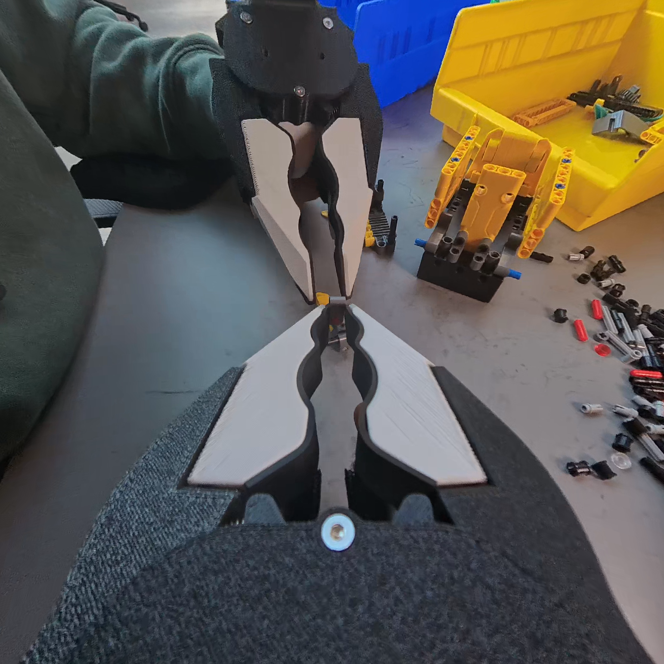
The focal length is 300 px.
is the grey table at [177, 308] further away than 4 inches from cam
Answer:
yes
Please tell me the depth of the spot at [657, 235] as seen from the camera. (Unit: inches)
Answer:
Roughly 9.9 inches.
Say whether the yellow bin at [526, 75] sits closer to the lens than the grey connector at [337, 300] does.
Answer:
no
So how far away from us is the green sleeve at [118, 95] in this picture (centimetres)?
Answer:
25.9 centimetres.
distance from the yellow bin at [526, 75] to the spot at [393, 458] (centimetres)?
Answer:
My estimate is 46.6 centimetres.
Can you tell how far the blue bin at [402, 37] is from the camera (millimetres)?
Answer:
Somewhere near 335 millimetres.
